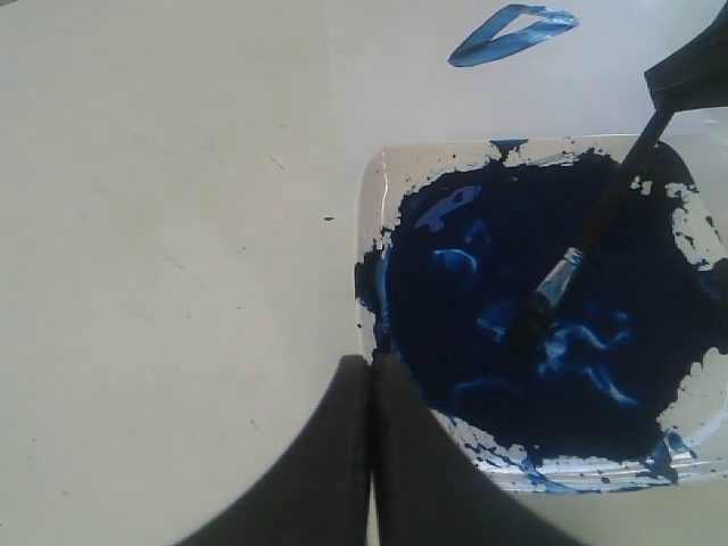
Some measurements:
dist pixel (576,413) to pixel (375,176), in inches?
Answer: approximately 8 inches
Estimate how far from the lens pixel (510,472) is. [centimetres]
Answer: approximately 30 centimetres
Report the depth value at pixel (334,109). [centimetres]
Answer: approximately 46 centimetres
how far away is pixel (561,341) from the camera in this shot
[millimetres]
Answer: approximately 346 millimetres
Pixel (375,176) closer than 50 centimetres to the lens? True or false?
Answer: true
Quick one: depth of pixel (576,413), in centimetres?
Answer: approximately 32 centimetres
